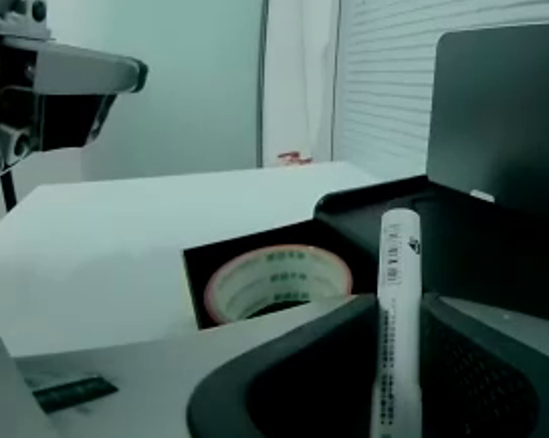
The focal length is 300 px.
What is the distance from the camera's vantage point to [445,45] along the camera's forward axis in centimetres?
29.4

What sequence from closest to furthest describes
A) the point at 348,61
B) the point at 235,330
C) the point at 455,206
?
the point at 235,330 < the point at 455,206 < the point at 348,61

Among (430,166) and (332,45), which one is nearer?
(430,166)

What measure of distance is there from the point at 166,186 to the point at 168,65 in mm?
1168

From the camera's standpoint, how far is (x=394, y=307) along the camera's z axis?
0.110m

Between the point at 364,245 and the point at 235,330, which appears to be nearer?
the point at 235,330

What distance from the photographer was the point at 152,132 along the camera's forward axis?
1.562 metres

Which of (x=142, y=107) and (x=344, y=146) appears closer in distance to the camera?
(x=344, y=146)

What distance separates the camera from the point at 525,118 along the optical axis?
215mm

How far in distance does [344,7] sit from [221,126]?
1.067m

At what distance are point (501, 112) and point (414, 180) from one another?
124 millimetres

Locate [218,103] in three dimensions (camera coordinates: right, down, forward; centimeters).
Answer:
(-29.8, -55.0, 151.8)

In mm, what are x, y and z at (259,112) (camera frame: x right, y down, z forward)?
(-96, -527, 1533)

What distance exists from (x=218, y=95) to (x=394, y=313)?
1.564 meters

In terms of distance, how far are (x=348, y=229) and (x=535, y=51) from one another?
9.76 inches

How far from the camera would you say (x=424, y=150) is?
42.4 centimetres

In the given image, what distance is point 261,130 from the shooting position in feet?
5.130

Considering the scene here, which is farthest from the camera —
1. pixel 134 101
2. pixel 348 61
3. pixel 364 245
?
pixel 134 101

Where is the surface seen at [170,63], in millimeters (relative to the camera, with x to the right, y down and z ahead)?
(-548, -708, 1432)

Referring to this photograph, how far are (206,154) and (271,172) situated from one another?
1.094 meters

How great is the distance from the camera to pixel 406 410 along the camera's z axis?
0.097 metres

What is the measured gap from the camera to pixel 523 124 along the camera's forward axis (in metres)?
0.219

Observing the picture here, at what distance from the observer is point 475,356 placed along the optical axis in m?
0.070
